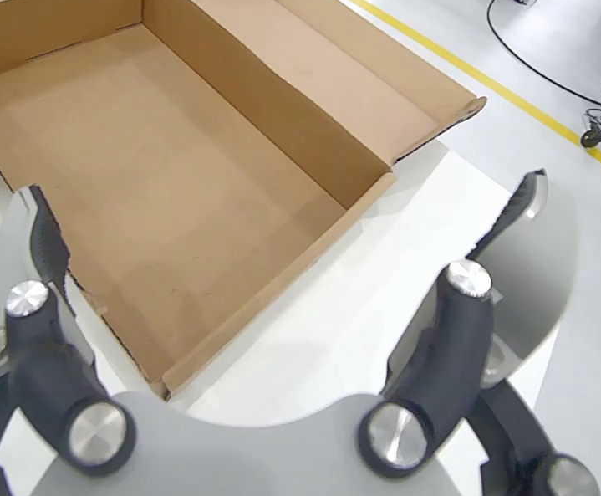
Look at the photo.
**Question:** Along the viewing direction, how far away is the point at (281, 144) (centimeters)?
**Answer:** 37.2 cm

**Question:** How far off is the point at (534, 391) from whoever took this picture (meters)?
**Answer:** 0.338 m

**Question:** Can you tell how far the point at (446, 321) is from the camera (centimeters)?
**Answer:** 8.4 cm

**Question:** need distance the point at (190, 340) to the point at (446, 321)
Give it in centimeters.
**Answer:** 22.9 cm

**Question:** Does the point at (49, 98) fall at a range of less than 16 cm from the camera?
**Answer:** Nope

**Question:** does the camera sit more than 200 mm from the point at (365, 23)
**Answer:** Yep

